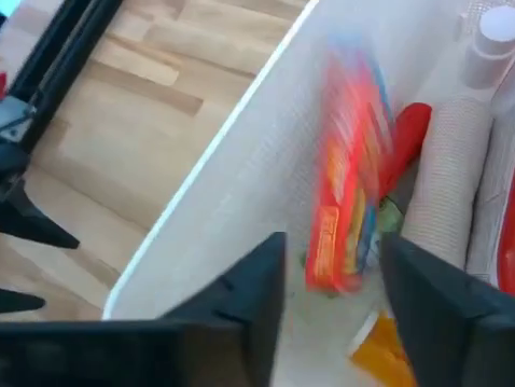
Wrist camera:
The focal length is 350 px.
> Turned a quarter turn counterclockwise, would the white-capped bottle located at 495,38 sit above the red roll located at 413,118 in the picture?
Yes.
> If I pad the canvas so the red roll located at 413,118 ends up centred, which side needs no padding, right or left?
Left.
